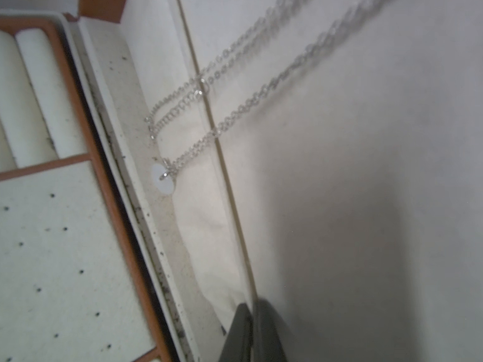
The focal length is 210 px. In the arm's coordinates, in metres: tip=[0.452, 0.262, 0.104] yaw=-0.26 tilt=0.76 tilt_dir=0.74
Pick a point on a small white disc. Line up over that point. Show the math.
Small white disc: at (164, 185)
Where the gripper would land: (251, 307)
Offset right in the image ~ -0.038 m
Offset up in the image ~ 0.053 m
Image right, in the arm's axes = (cos(yaw), sin(yaw)) = (cos(-0.26), sin(-0.26)) = (0.966, -0.257)
Image up, in the arm's axes = (-sin(yaw), cos(yaw)) = (0.257, 0.966)
Move = offset right * image right + offset up * image up = -0.038 * (0.966, -0.257) + 0.053 * (0.257, 0.966) = (-0.023, 0.061) m
Target = tip + move = (0.452, 0.262) + (-0.023, 0.061) = (0.429, 0.323) m
Distance to move = sqrt((-0.023)**2 + 0.061**2) = 0.065 m
Lined up already (within 0.02 m)? 0.065 >= 0.02, so no
